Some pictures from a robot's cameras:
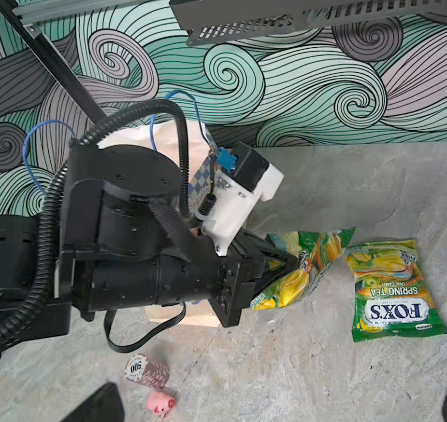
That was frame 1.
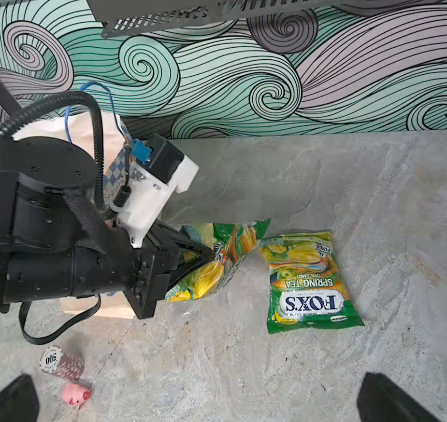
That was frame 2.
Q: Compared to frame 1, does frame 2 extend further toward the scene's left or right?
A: right
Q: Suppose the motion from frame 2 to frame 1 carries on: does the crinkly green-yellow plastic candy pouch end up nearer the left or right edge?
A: right
